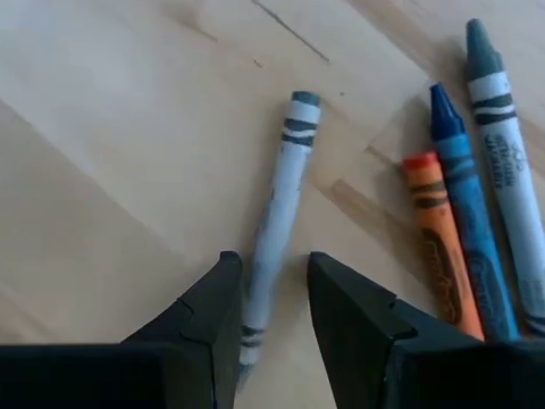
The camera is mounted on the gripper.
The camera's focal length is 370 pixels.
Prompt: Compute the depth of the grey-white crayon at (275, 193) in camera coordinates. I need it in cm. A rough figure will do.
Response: 11

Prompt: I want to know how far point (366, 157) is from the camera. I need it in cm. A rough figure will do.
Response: 11

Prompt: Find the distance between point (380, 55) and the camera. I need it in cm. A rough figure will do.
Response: 10

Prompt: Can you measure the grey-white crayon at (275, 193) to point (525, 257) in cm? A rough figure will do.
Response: 7

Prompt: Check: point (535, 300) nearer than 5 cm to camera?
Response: no

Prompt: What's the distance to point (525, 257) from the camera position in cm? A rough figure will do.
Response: 10

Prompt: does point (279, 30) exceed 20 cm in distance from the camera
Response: no

